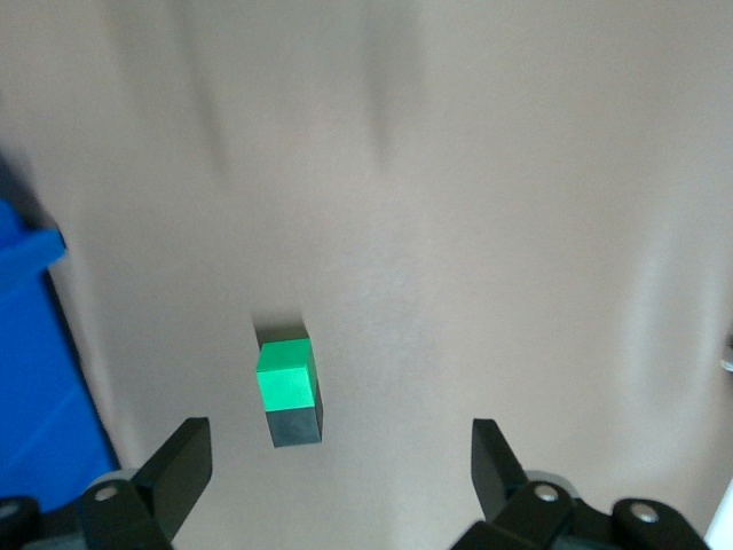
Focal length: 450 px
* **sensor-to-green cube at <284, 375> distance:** 0.282 m
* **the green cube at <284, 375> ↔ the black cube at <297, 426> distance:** 0.043 m
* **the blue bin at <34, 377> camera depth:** 0.264 m
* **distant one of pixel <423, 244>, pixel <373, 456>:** Pixel <373, 456>
